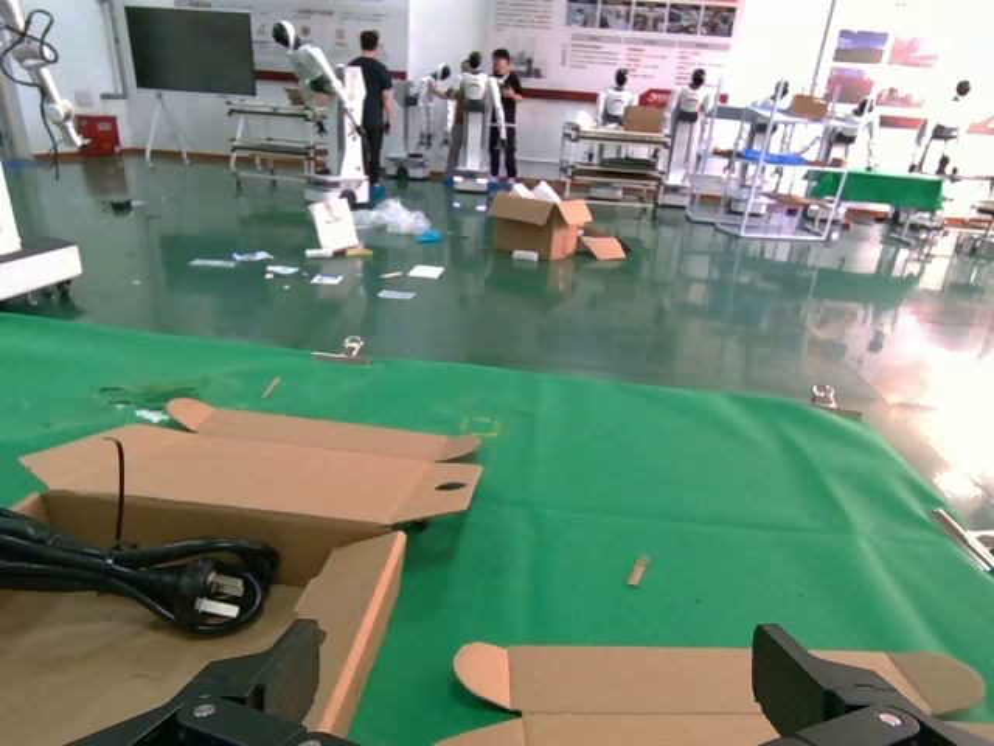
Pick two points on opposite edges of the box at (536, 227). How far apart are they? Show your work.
Real size ≈ 55.2 cm
Edge pixels: (494, 223), (576, 231)
Size in pixels = √((576 − 494)² + (231 − 223)²) = 82 px
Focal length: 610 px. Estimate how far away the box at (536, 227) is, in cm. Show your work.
Depth = focal length × real size / size in pixels = 610 × 55.2 / 82 = 410.6 cm
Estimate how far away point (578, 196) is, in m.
5.412
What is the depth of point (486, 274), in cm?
372.4
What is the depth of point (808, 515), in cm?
52.1
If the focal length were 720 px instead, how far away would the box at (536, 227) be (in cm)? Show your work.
Depth = focal length × real size / size in pixels = 720 × 55.2 / 82 = 484.7 cm
